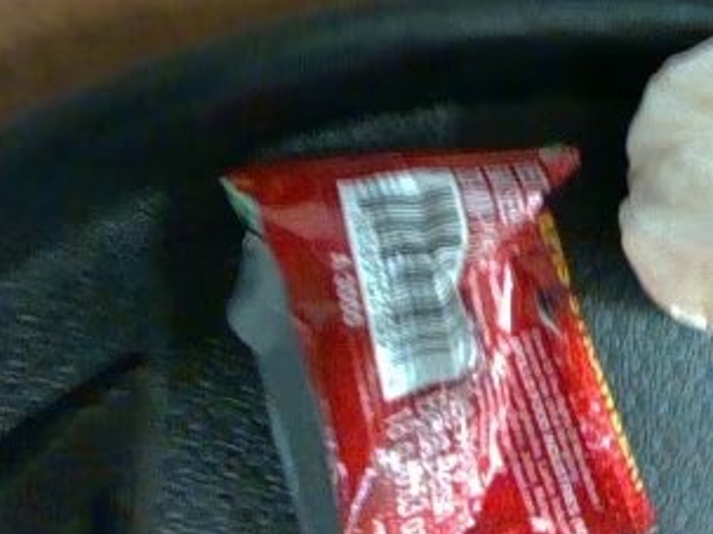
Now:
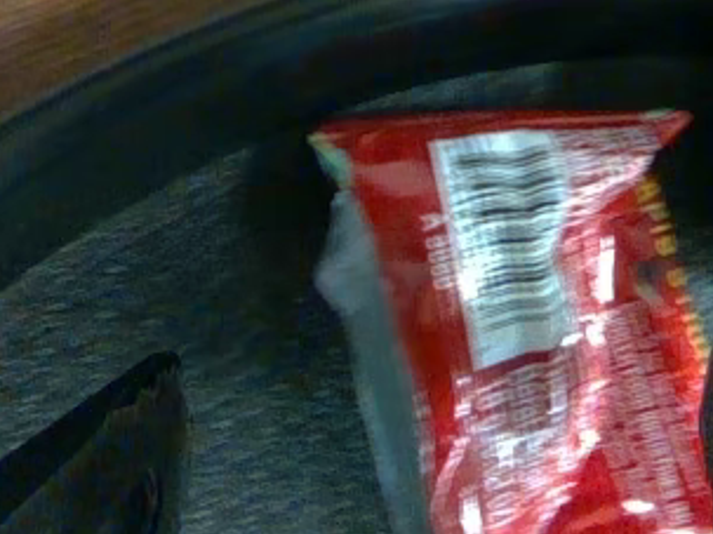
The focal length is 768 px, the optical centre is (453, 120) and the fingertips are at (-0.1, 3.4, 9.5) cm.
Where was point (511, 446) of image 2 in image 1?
[420, 472]
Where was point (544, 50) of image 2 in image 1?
[445, 93]
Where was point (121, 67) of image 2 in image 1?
[33, 121]
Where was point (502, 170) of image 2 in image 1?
[405, 211]
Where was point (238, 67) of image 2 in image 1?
[147, 118]
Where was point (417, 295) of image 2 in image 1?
[326, 332]
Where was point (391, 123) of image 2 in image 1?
[299, 167]
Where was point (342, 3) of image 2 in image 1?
[250, 55]
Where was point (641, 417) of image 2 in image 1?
[545, 438]
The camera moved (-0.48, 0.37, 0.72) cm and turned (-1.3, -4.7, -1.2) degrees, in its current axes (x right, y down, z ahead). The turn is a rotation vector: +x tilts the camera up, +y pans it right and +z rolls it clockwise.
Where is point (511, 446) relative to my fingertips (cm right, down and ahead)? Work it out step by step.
In image 1: (420, 472)
Lens distortion: small
With the camera's turn undone = (420, 472) rotated by (1.3, 4.7, 1.2) degrees = (476, 451)
Disparity in x = 476 - 511 = -35 px
Pixels from centre = 476 - 453 = 23 px
Depth = (focal length × move right - pixels from centre × move ahead) / disparity = (768 × (-0.48) - 23 × 0.72) / (-35) = (-368.64 - 16.56) / (-35) = -385.2 / (-35) = 11.0 cm
Right of the camera = (x - centre x) × depth / focal length = (511 - 453) × 11.0 / 768 = 0.8 cm
Down from the camera = (y - centre y) × depth / focal length = (446 - 120) × 11.0 / 768 = 4.7 cm
Offset = (right, down, depth) - fingertips = (0.8, 4.7, 11.0) - (-0.1, 3.4, 9.5) = (0.9, 1.3, 1.5) cm
If I closed now, would that point be between the fingertips? no
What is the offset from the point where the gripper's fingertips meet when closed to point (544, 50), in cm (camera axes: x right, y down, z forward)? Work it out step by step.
In image 1: (445, 93)
Lens distortion: small
With the camera's turn undone = (445, 93) rotated by (1.3, 4.7, 1.2) degrees = (509, 76)
Disparity in x = 509 - 544 = -35 px
Pixels from centre = 509 - 453 = 56 px
Depth = (focal length × move right - pixels from centre × move ahead) / disparity = (768 × (-0.48) - 56 × 0.72) / (-35) = (-368.64 - 40.32) / (-35) = -408.96 / (-35) = 11.7 cm
Right of the camera = (x - centre x) × depth / focal length = (544 - 453) × 11.7 / 768 = 1.4 cm
Down from the camera = (y - centre y) × depth / focal length = (50 - 120) × 11.7 / 768 = -1.1 cm
Offset = (right, down, depth) - fingertips = (1.4, -1.1, 11.7) - (-0.1, 3.4, 9.5) = (1.5, -4.5, 2.2) cm
If I closed now, would that point be between the fingertips? no
